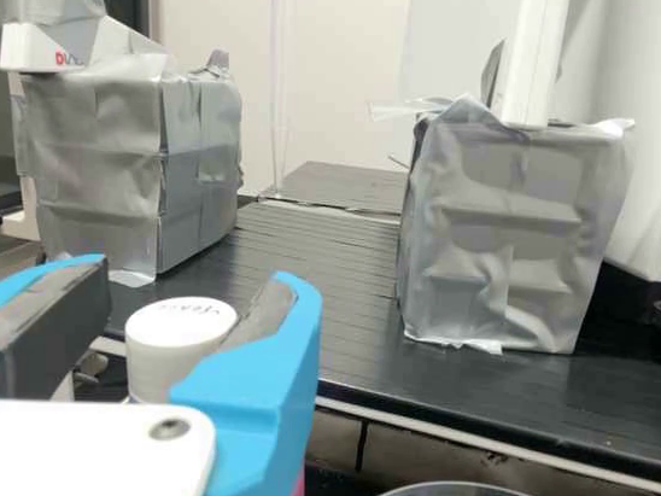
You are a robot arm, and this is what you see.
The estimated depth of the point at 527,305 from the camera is 10.3 inches.
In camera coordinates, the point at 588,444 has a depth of 7.9 inches.
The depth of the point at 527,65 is 9.0 inches.
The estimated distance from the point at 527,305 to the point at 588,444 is 2.9 inches.
